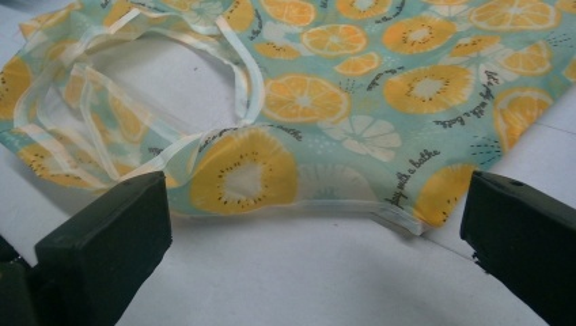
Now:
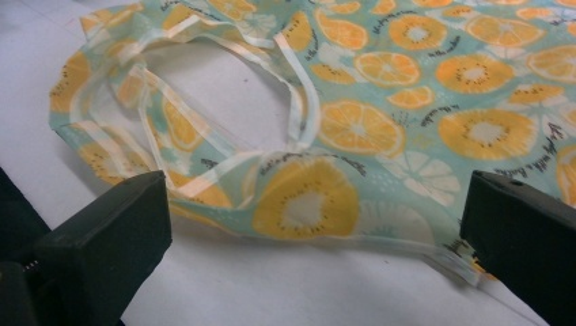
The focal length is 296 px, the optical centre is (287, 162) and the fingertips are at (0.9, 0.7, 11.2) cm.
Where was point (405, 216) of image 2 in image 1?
[344, 175]
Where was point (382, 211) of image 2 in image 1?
[320, 173]
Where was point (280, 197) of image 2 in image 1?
[216, 171]
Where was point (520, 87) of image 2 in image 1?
[461, 41]
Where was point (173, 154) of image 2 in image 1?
[124, 148]
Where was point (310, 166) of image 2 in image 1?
[244, 137]
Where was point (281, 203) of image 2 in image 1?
[219, 176]
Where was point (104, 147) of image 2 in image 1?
[45, 147]
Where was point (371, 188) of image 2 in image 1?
[307, 151]
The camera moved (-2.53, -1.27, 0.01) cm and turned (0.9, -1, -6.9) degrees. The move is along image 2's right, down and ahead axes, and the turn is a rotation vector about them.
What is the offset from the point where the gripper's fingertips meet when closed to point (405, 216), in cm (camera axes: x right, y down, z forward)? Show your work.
Match in image 1: (344, 175)
Lens distortion: small
Corrected for the turn = (344, 175) rotated by (-0.9, 1, 6.9) degrees = (347, 187)
Parallax in x = 347 - 405 = -58 px
Pixels from centre = 347 - 287 = 60 px
Depth = (focal length * move right - pixels from centre * move ahead) / parallax = (296 * (-2.53) - 60 * 0.01) / (-58) = (-748.88 - 0.6) / (-58) = -749.48 / (-58) = 12.9 cm
Right of the camera = (x - centre x) * depth / focal length = (405 - 287) * 12.9 / 296 = 5.1 cm
Down from the camera = (y - centre y) * depth / focal length = (216 - 162) * 12.9 / 296 = 2.4 cm
Offset = (right, down, depth) - fingertips = (5.1, 2.4, 12.9) - (0.9, 0.7, 11.2) = (4.2, 1.7, 1.7) cm
Between the fingers? no
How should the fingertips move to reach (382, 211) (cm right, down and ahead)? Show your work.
Match in image 1: (320, 173)
Lens distortion: small
Corrected for the turn = (320, 173) rotated by (-0.9, 1, 6.9) degrees = (323, 182)
Parallax in x = 323 - 382 = -59 px
Pixels from centre = 323 - 287 = 36 px
Depth = (focal length * move right - pixels from centre * move ahead) / parallax = (296 * (-2.53) - 36 * 0.01) / (-59) = (-748.88 - 0.36) / (-59) = -749.24 / (-59) = 12.7 cm
Right of the camera = (x - centre x) * depth / focal length = (382 - 287) * 12.7 / 296 = 4.1 cm
Down from the camera = (y - centre y) * depth / focal length = (211 - 162) * 12.7 / 296 = 2.1 cm
Offset = (right, down, depth) - fingertips = (4.1, 2.1, 12.7) - (0.9, 0.7, 11.2) = (3.2, 1.4, 1.5) cm
Between the fingers? no
